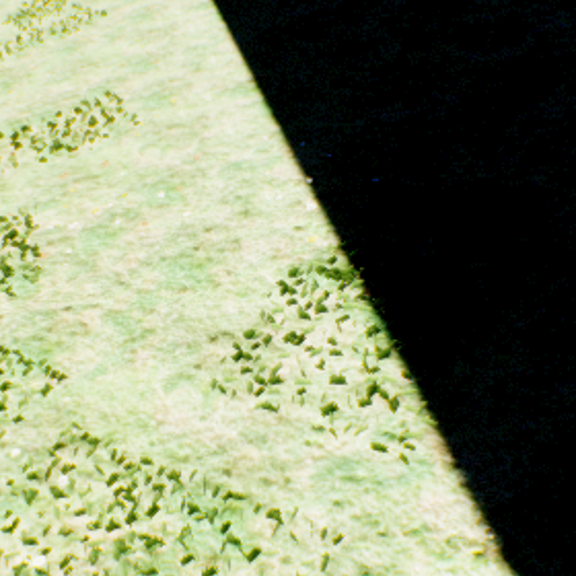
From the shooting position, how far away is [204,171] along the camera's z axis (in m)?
7.16

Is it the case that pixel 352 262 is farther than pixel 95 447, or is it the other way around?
pixel 352 262

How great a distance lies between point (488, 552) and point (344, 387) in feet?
4.50

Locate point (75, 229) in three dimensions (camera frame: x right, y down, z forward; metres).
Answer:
(-2.30, -0.63, 6.81)

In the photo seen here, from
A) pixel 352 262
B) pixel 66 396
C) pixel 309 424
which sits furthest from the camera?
pixel 352 262

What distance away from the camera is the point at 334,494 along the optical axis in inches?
155

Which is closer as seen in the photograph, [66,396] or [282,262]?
[66,396]

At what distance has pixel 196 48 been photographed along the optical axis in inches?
399

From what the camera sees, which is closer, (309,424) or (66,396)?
(309,424)

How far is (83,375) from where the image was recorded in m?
5.09

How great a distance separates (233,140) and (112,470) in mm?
4391

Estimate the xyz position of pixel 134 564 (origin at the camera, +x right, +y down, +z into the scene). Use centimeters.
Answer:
(-91, 161, 373)

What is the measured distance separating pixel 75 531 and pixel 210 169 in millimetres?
4268

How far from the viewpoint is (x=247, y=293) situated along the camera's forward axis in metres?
5.47

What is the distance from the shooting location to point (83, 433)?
4.63 metres

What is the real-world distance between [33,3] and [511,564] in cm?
1550

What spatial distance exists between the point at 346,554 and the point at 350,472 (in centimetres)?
52

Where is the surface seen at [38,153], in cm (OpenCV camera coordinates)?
(-337, -180, 847)

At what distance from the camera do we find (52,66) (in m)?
11.1

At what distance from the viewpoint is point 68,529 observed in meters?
4.00

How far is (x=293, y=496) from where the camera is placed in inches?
156

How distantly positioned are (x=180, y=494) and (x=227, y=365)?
1.10m

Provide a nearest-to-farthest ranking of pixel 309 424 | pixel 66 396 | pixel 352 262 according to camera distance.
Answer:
pixel 309 424 < pixel 66 396 < pixel 352 262
